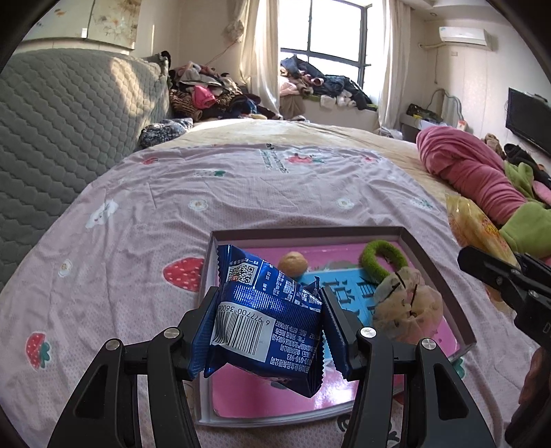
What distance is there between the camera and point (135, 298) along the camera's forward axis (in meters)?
0.21

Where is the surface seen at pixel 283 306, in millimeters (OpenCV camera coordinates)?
(5, 34, 99)

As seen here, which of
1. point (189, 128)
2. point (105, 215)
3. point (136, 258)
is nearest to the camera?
point (136, 258)

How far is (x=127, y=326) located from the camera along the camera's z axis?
0.588 ft

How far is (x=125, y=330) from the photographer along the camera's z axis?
17.5 cm

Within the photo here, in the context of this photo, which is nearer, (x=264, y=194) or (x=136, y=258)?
(x=136, y=258)

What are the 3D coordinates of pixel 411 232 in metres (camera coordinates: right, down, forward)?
(0.261, -0.008, 0.339)

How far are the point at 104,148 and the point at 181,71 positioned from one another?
1.27 m

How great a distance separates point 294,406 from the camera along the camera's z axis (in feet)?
0.46

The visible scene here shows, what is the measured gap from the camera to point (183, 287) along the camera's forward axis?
9.29 inches

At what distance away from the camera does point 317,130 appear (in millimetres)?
1099

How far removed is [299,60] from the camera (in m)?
2.16

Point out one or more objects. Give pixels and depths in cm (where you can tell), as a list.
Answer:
- green fuzzy ring [373,263]
- blue snack packet [265,320]: 9.1 cm
- grey quilted headboard [62,124]
- window [330,31]
- walnut [293,263]: 24.2 cm
- crumpled translucent wrapper [407,306]: 17.4 cm

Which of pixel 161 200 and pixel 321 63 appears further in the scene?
pixel 321 63

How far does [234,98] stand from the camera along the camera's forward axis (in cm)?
140.5

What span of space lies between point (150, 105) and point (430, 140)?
1380 mm

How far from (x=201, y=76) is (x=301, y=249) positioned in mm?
1786

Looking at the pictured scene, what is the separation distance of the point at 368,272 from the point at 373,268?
0.01m
